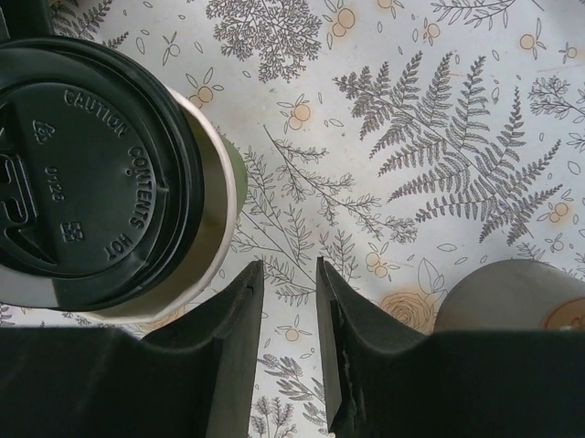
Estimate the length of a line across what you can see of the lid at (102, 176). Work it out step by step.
Real size: about 8.1 cm
Edge pixels: (102, 46), (102, 308)
Size in pixels = 308 - 46 = 262 px
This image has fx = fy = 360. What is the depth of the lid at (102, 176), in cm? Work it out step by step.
Distance = focal length * real size / size in pixels = 360 * 8.1 / 262 = 11.1 cm
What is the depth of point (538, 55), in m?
0.213
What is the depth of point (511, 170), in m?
0.226
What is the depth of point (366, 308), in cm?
9.4
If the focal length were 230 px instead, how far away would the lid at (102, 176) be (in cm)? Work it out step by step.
Distance = focal length * real size / size in pixels = 230 * 8.1 / 262 = 7.1 cm
